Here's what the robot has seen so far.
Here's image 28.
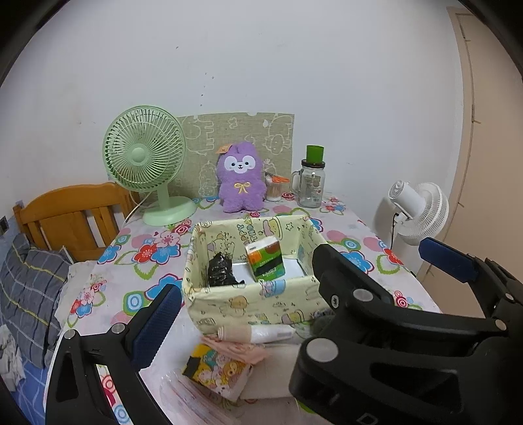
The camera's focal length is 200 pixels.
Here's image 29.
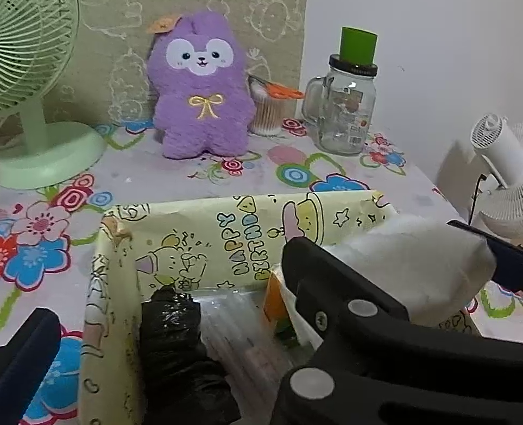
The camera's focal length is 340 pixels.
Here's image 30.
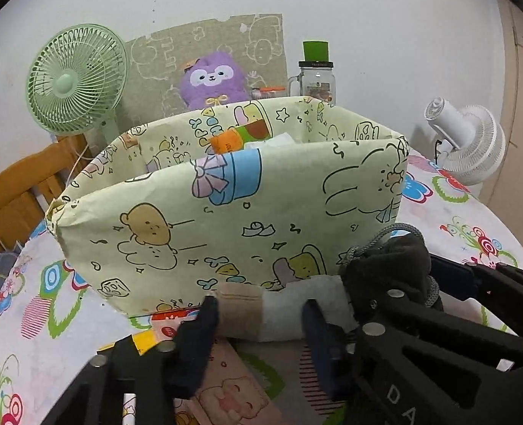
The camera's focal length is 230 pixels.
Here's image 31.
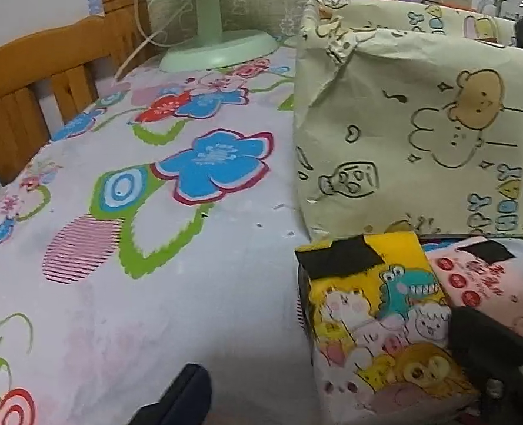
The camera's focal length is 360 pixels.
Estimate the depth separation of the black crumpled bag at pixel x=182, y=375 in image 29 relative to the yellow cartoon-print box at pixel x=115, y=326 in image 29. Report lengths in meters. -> 0.027 m.
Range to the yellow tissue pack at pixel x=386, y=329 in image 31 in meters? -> 0.107 m.
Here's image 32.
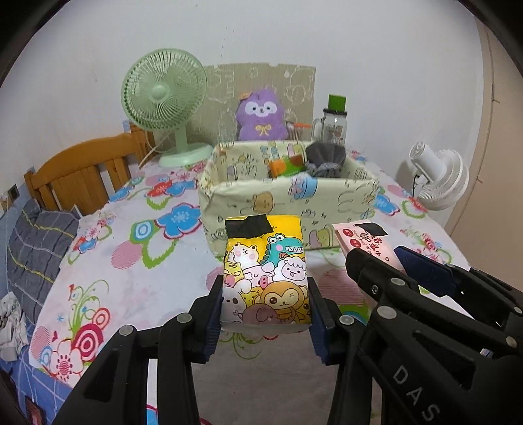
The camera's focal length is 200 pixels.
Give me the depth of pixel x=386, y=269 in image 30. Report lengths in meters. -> 0.099 m.
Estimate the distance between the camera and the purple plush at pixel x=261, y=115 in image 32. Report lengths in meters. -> 0.506 m.
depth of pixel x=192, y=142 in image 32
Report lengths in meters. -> 0.636 m.
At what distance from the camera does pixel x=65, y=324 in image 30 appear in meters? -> 0.135 m.
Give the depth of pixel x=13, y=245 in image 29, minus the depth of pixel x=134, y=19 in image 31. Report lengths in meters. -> -0.273 m.
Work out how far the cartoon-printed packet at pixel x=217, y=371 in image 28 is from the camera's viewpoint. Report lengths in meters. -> 0.180 m.
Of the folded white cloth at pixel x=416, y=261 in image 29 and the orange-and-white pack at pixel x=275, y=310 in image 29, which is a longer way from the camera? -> The orange-and-white pack.
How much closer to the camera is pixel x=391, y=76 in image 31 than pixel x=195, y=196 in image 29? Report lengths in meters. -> 0.267 m.
